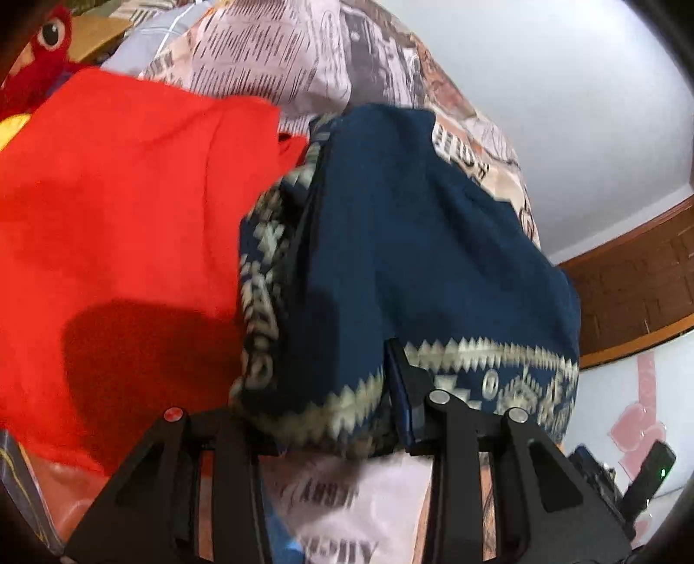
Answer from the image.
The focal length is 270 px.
true distance the spot at (256, 323) to the spot at (145, 209):
7.8 centimeters
depth to the spot at (145, 209):
9.5 centimeters
distance from camera to the spot at (334, 288):
8.5 centimeters
lens-to-spot at (419, 262) distance:
12.3 centimeters
